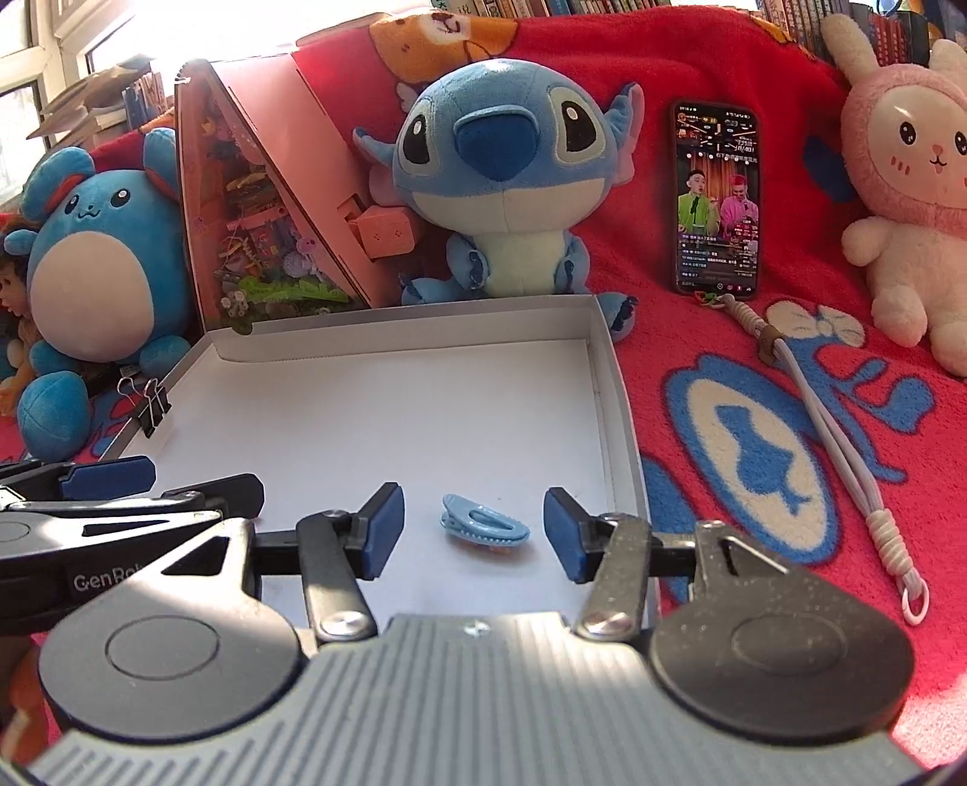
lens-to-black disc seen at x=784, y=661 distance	1.6 inches
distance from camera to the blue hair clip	7.1 inches
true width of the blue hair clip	0.6 inches
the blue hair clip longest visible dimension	1.4 inches
